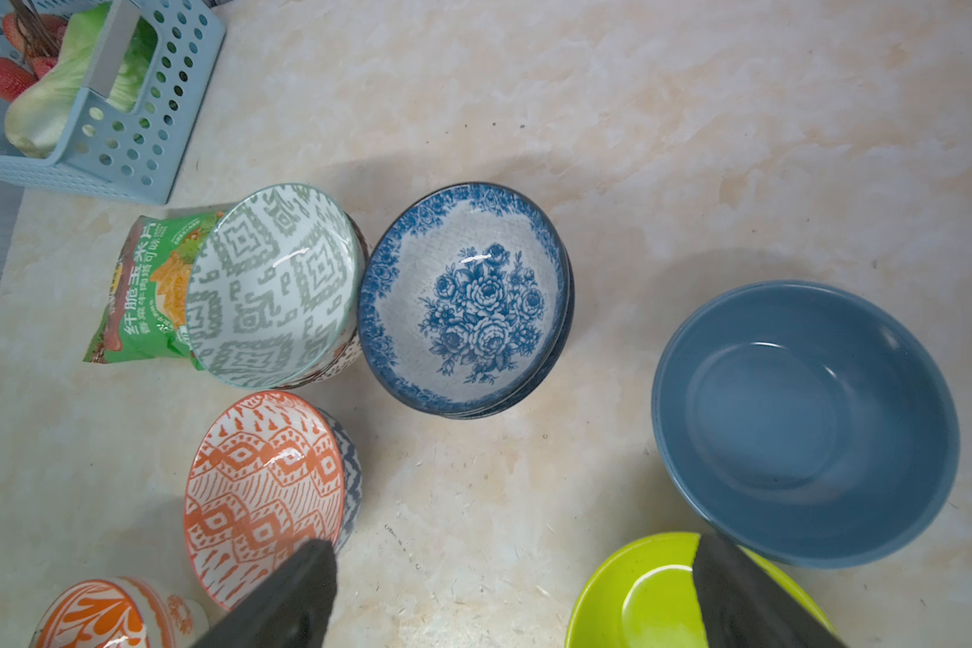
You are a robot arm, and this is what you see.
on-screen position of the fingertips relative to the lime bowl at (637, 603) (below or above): above
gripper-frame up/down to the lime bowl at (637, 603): 12 centimetres down
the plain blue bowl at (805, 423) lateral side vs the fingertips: right
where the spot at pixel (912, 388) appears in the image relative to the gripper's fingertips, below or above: above
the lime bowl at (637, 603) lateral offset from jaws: 7 centimetres to the right
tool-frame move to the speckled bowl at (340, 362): 10 centimetres to the left, 3 centimetres down, 13 centimetres forward
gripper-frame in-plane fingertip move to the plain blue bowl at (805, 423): 15 centimetres to the right, 5 centimetres down
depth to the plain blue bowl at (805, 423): 20 centimetres
